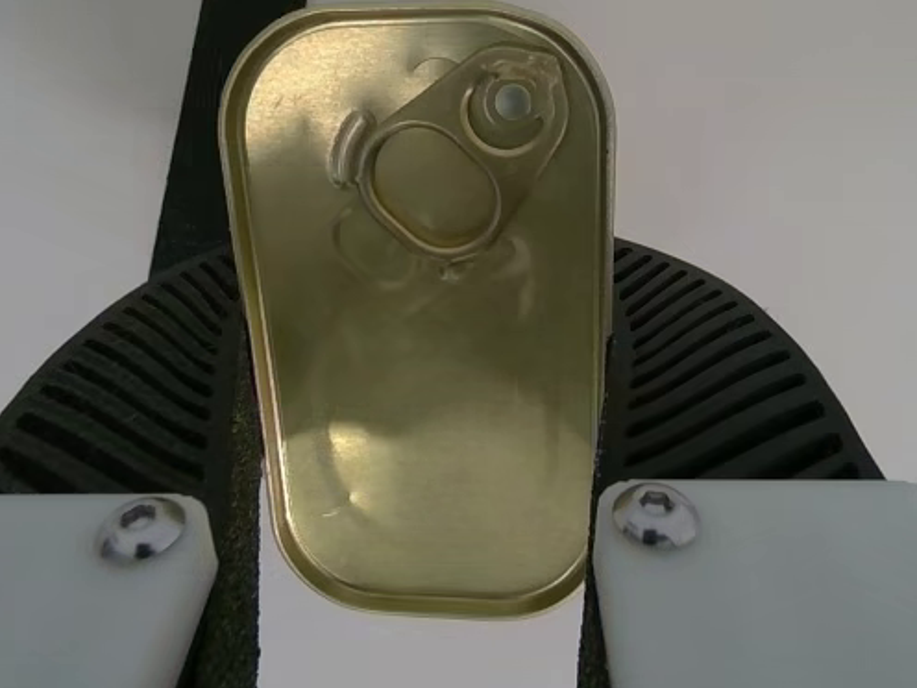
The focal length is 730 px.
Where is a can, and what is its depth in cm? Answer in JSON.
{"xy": [416, 152], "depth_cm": 9.5}
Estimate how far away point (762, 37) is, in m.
0.215
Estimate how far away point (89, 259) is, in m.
0.183
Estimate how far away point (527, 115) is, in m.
0.094
